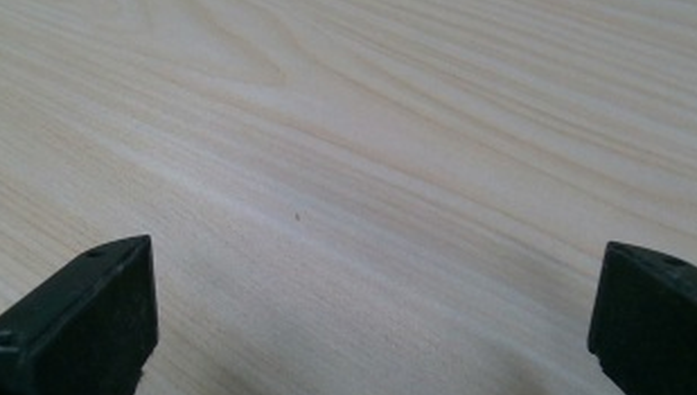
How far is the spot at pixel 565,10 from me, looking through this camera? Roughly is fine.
It's about 19 cm away.

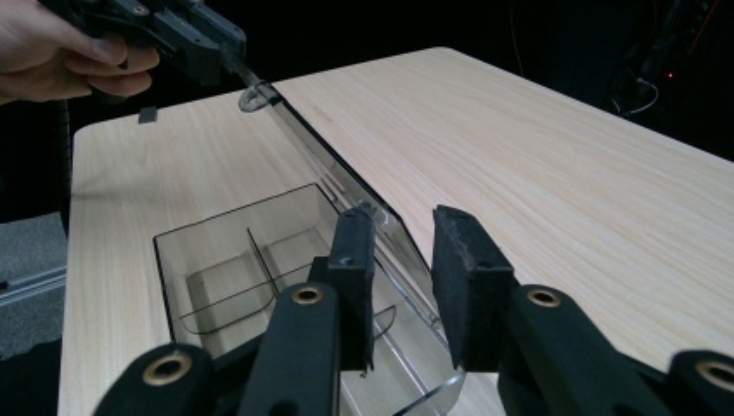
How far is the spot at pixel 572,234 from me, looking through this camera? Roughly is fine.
It's about 31 cm away.

